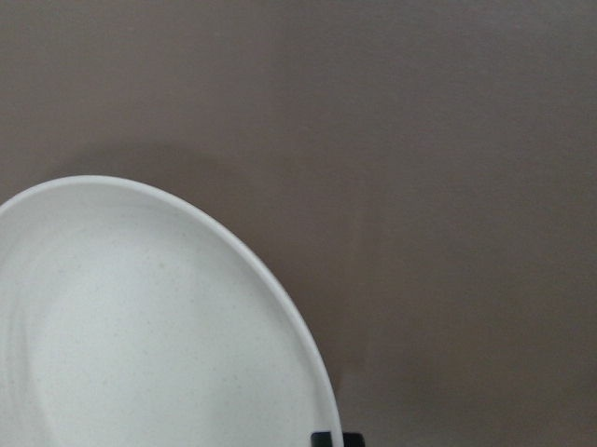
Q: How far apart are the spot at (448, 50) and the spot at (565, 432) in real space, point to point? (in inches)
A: approx 5.9 inches
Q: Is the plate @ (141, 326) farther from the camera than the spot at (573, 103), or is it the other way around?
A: The plate @ (141, 326), by depth.
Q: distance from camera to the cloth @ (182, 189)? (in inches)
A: No cloth in view, so I can't say.
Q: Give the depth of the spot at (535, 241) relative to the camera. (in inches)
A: Looks like 6.2 inches.
